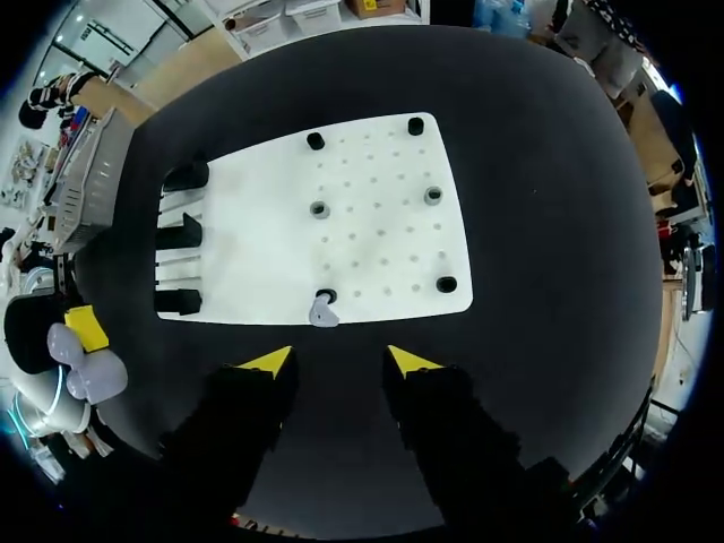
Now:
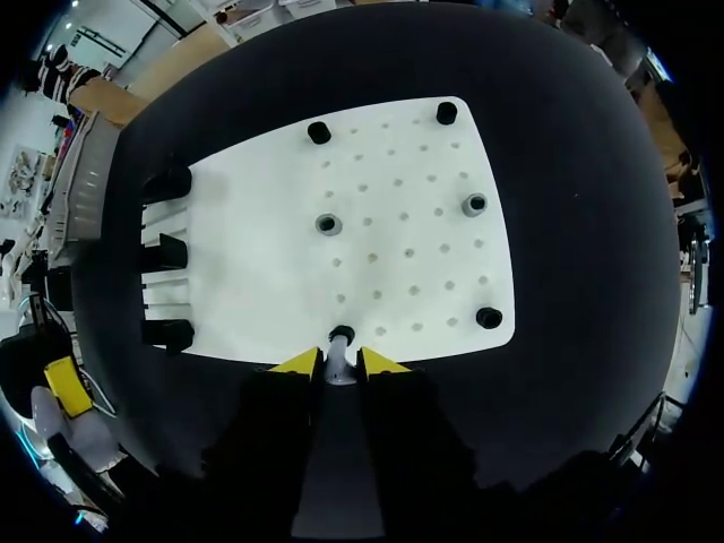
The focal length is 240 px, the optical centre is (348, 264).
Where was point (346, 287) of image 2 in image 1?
[331, 259]
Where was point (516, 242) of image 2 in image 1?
[472, 227]
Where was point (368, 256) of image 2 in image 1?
[349, 235]
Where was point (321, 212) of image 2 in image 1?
[315, 200]
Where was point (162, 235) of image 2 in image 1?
[185, 217]
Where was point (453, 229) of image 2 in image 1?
[417, 215]
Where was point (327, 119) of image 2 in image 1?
[322, 130]
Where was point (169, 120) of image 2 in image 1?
[185, 122]
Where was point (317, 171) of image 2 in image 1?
[312, 170]
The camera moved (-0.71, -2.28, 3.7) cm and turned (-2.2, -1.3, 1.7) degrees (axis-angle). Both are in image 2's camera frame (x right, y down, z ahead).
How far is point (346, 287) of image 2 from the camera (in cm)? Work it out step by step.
In image 1: (331, 259)
Lens distortion: small
Without the rotation = (331, 259) rotated by (2.2, 1.3, -1.7) degrees = (336, 250)
Shift in y = 250 - 287 = -37 px
Pixels from centre = 250 - 264 = -14 px
Depth = (focal length * move down - pixels from centre * move ahead) / shift = (240 * (-2.28) - (-14) * 3.7) / (-37) = (-547.2 - (-51.8)) / (-37) = -495.4 / (-37) = 13.4 cm
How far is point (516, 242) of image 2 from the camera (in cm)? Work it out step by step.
In image 1: (472, 227)
Lens distortion: too large to triangulate
Estimated depth: about 11.7 cm
